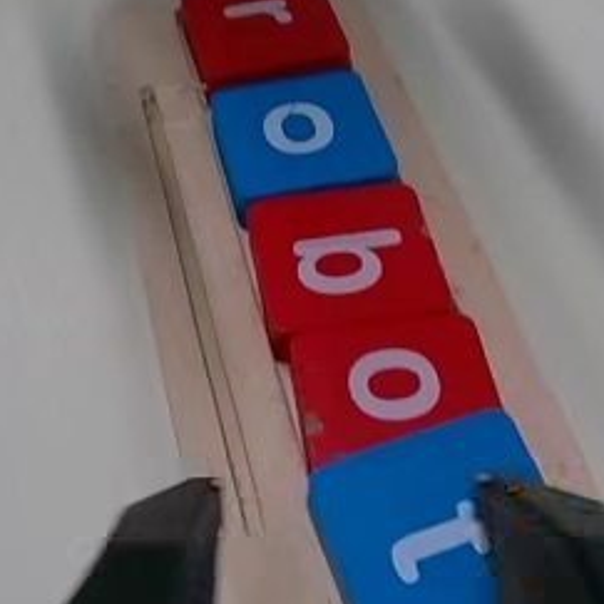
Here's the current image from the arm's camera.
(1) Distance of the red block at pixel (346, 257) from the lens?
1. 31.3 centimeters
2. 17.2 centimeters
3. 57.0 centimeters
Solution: 2
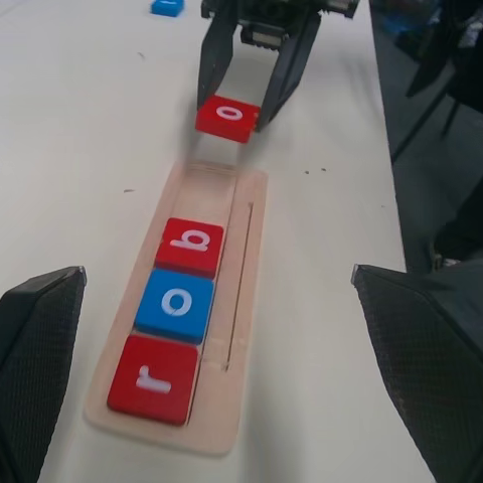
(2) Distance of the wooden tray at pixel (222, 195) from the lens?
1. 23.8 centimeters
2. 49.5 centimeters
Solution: 1
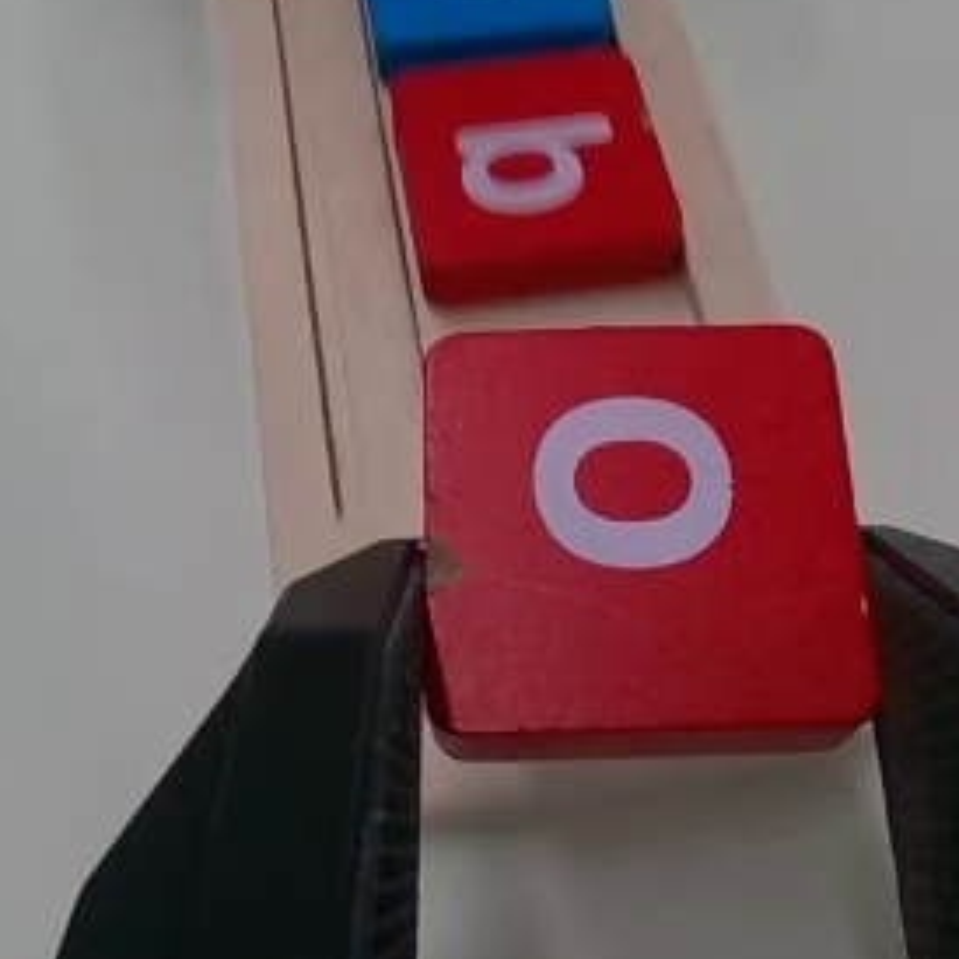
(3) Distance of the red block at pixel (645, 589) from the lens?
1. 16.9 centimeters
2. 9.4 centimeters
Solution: 2
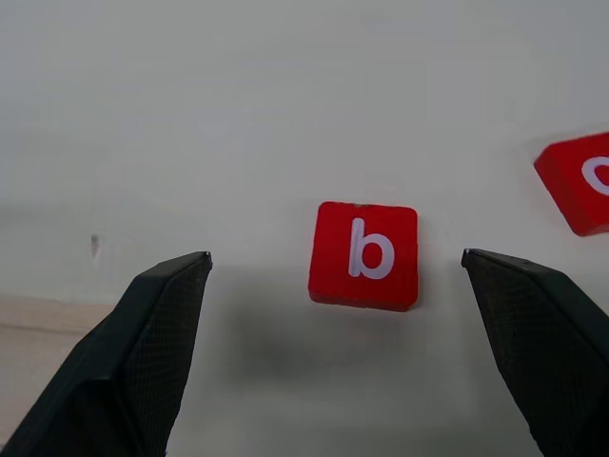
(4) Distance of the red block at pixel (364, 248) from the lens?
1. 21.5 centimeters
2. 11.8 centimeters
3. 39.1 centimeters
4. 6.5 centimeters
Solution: 2
